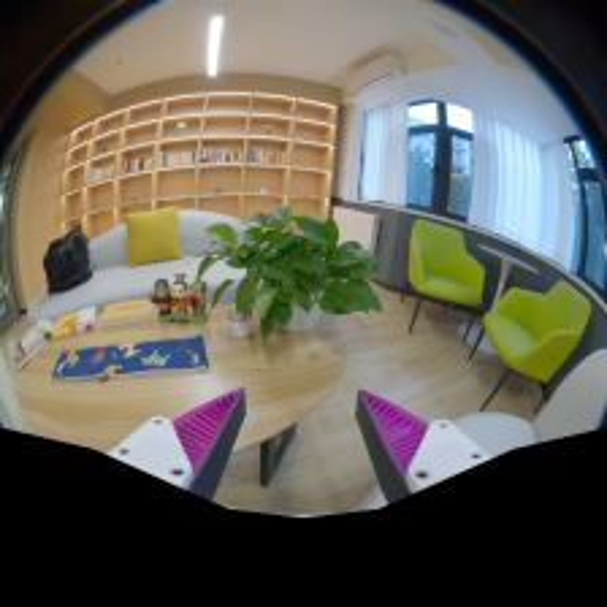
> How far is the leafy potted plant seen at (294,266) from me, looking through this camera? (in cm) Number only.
48.9
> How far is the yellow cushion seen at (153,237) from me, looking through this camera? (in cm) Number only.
129.2
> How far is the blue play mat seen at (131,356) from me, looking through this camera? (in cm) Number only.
47.1
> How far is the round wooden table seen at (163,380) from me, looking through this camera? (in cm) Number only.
43.8
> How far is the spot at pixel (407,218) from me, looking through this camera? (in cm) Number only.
217.2
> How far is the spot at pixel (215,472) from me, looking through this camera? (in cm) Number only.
7.9
